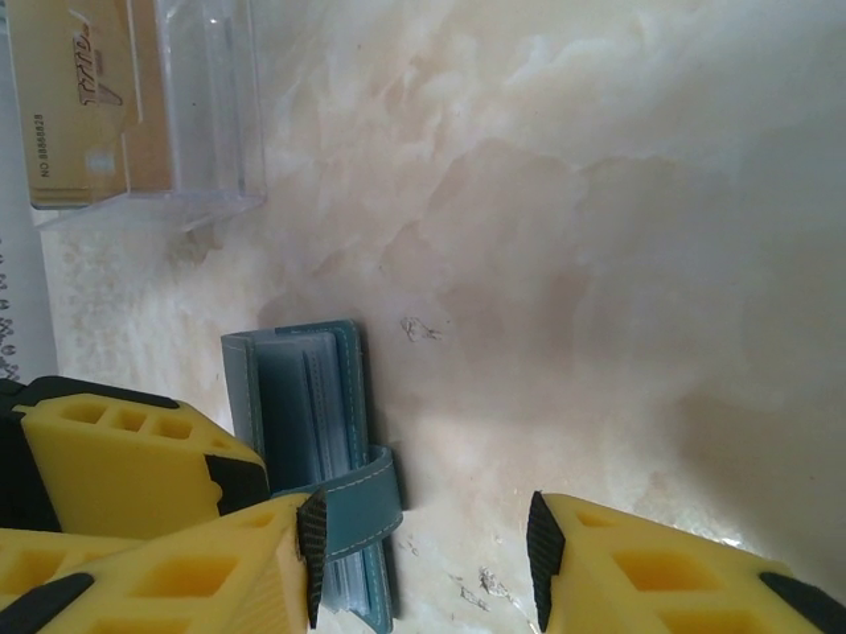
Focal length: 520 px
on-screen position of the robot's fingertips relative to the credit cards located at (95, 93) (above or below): below
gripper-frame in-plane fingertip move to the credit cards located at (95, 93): left: 141 mm, up: 65 mm
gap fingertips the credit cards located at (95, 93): 234 mm
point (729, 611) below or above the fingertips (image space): below
